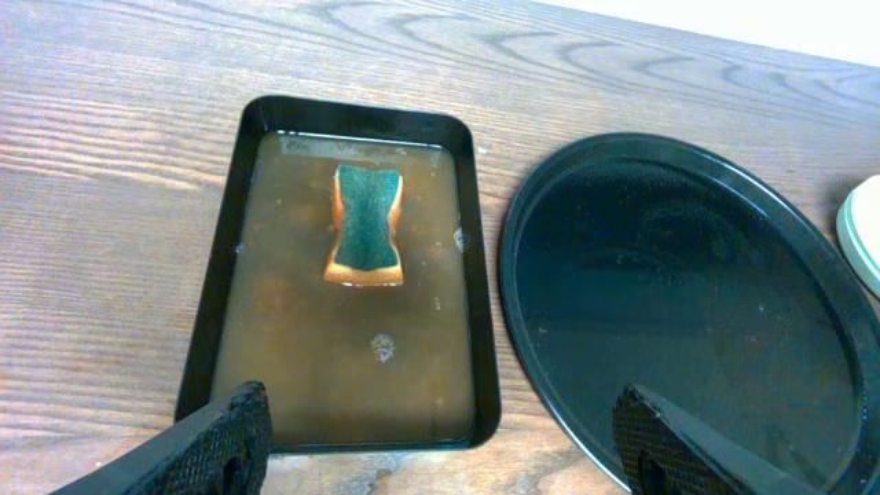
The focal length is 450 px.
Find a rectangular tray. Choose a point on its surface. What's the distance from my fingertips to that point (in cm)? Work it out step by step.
Where the fingertips would meet: pixel (439, 406), depth ≈ 9.5 cm
Rectangular tray: pixel (440, 440), depth ≈ 29.6 cm
Forward = object depth - fingertip depth = 29.6 - 9.5 = 20.1 cm
Right of the fingertips ≈ -0.1 cm
Down from the fingertips ≈ 9.4 cm
Straight-line distance = √(forward² + right² + down²) = √(20.1² + (-0.1)² + 9.4²) = 22.2 cm
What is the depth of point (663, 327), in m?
0.371
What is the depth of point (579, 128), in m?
0.478
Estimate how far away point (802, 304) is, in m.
0.416
